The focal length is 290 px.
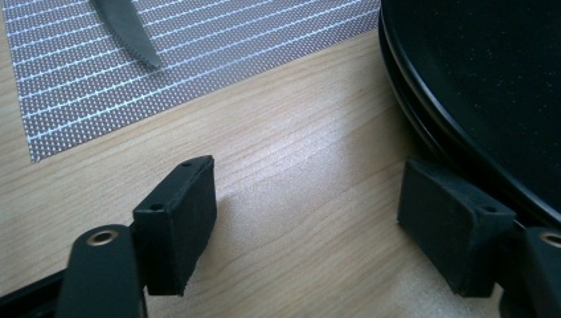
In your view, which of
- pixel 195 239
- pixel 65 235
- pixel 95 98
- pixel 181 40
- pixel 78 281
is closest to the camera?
pixel 78 281

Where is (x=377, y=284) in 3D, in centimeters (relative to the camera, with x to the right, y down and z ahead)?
(3.2, 4.1, 9.4)

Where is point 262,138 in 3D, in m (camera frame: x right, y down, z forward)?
(-0.008, -0.009, 0.122)

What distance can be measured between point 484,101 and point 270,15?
0.384 feet

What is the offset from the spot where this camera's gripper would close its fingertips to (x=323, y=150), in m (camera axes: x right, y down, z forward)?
(0.008, -0.011, 0.006)

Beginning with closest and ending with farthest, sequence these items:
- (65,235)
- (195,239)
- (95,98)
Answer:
1. (195,239)
2. (65,235)
3. (95,98)

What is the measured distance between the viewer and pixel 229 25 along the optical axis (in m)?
0.16

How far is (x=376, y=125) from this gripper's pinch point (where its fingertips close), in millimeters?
42

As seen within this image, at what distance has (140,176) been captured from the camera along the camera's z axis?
111mm

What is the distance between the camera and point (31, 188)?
0.11 m

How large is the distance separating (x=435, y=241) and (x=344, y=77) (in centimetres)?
9.1

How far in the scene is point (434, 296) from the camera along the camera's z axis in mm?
93

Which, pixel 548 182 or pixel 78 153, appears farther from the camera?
pixel 78 153

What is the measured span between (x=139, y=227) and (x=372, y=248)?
0.07 meters

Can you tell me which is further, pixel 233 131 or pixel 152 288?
pixel 233 131

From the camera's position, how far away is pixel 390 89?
138mm

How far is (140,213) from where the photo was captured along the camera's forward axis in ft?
0.21

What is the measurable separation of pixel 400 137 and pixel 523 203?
0.06m

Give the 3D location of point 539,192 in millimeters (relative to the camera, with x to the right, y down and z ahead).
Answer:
(59, 7, 65)

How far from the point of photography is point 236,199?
0.11m

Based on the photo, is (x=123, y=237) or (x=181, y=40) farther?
(x=181, y=40)

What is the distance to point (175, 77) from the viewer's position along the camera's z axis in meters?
0.14

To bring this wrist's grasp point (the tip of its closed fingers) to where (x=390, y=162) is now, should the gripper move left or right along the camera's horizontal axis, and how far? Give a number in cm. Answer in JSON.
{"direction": "right", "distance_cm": 3.5}

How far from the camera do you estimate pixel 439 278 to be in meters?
0.10

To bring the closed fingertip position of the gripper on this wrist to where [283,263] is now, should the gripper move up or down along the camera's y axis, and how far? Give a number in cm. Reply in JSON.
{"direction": "down", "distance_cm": 2.7}

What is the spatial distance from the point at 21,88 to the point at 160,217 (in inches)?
4.90

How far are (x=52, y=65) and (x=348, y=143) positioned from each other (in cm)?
14.7
